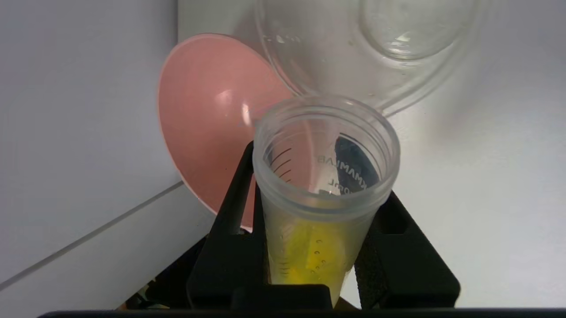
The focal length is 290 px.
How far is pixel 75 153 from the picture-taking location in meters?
0.259

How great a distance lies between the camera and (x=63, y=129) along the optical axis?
0.240m

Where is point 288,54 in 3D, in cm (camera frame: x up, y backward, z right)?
(8.7, -24.0, 0.7)

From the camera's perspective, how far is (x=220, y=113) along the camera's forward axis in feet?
0.884

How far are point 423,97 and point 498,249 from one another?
127 mm

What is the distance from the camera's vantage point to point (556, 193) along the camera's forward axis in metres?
0.177

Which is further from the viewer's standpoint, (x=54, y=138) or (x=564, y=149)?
(x=54, y=138)

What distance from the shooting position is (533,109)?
16.7cm

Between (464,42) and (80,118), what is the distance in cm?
30.0

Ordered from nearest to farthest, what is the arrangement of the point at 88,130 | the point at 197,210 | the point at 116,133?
1. the point at 88,130
2. the point at 116,133
3. the point at 197,210

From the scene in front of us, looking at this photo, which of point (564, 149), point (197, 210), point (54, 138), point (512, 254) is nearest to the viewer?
point (564, 149)

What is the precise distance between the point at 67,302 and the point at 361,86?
43.6 cm

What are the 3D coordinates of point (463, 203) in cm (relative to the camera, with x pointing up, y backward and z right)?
(-3.5, -21.1, 13.7)

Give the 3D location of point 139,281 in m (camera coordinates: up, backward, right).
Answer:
(-0.248, -0.563, -0.279)

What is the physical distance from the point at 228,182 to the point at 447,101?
7.40 inches

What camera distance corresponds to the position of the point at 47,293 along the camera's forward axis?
0.317 meters

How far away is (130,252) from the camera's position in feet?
1.416

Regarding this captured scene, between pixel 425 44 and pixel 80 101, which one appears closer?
pixel 425 44

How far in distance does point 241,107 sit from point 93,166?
160 mm

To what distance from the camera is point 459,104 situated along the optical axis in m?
0.187

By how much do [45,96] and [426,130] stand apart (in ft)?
0.948

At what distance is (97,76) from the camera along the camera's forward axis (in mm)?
244
